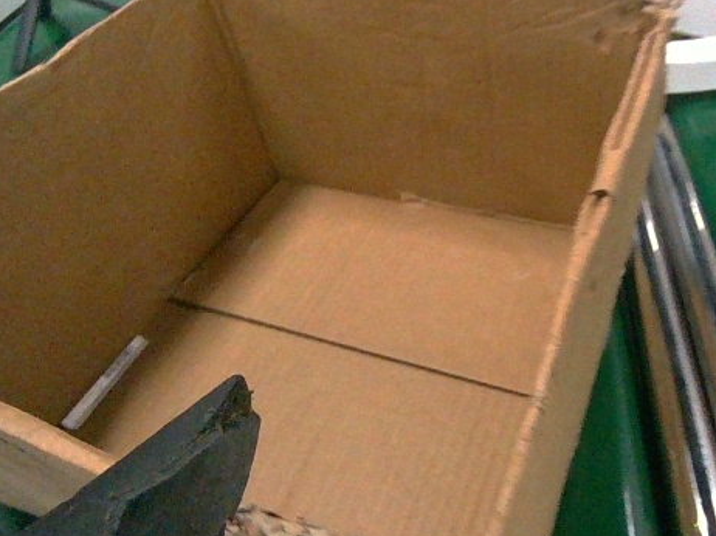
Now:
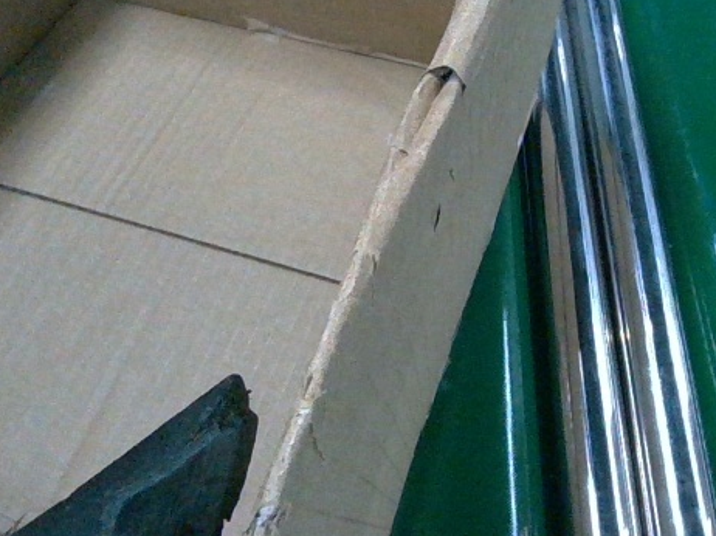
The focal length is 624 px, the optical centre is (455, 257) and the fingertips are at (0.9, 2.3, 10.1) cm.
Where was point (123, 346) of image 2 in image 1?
[314, 430]
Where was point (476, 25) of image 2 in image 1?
[615, 169]
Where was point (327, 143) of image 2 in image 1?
[467, 280]
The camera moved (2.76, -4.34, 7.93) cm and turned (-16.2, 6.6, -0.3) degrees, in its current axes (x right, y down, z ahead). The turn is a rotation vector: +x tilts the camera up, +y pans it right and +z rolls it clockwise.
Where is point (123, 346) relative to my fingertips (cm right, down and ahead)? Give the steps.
In image 1: (314, 430)
Lens distortion: small
Without the rotation = (314, 430) rotated by (16.2, -6.6, 0.3) degrees = (242, 251)
Parallax in x = 242 - 123 = 119 px
Pixels from centre = 242 - 455 = -213 px
Depth = (focal length · move right - pixels from centre · move ahead) / parallax = (624 · 2.76 - (-213) · 7.93) / 119 = (1722.24 - (-1689.09)) / 119 = 3411.33 / 119 = 28.7 cm
Right of the camera = (x - centre x) · depth / focal length = (123 - 455) · 28.7 / 624 = -15.3 cm
Down from the camera = (y - centre y) · depth / focal length = (346 - 257) · 28.7 / 624 = 4.1 cm
Offset = (right, down, depth) - fingertips = (-15.3, 4.1, 28.7) - (0.9, 2.3, 10.1) = (-16.2, 1.8, 18.6) cm
Between the fingers? no
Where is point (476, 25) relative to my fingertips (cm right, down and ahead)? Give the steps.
In image 1: (615, 169)
Lens distortion: small
Without the rotation = (615, 169) rotated by (16.2, -6.6, 0.3) degrees = (551, -19)
Parallax in x = 551 - 476 = 75 px
Pixels from centre = 551 - 455 = 96 px
Depth = (focal length · move right - pixels from centre · move ahead) / parallax = (624 · 2.76 - 96 · 7.93) / 75 = (1722.24 - 761.28) / 75 = 960.96 / 75 = 12.8 cm
Right of the camera = (x - centre x) · depth / focal length = (476 - 455) · 12.8 / 624 = 0.4 cm
Down from the camera = (y - centre y) · depth / focal length = (25 - 257) · 12.8 / 624 = -4.8 cm
Offset = (right, down, depth) - fingertips = (0.4, -4.8, 12.8) - (0.9, 2.3, 10.1) = (-0.5, -7.1, 2.7) cm
Between the fingers? no
